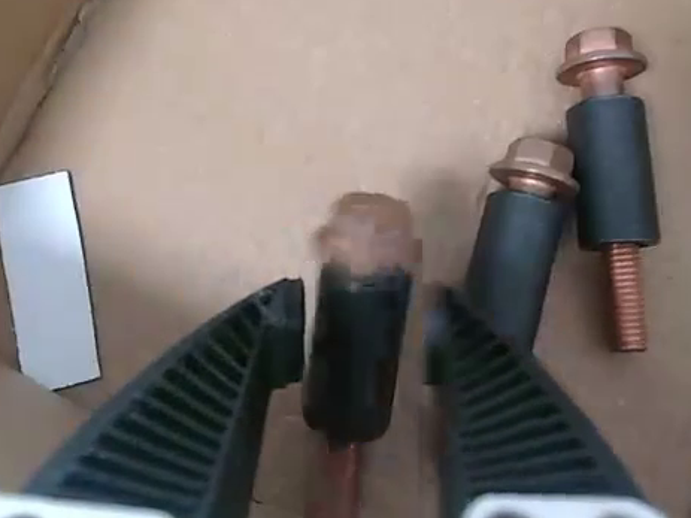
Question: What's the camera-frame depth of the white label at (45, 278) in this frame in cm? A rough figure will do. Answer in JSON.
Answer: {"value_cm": 16}

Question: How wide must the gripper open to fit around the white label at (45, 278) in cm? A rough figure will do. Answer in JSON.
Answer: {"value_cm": 2}

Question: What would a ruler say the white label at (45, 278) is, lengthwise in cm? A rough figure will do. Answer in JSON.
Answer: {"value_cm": 5}

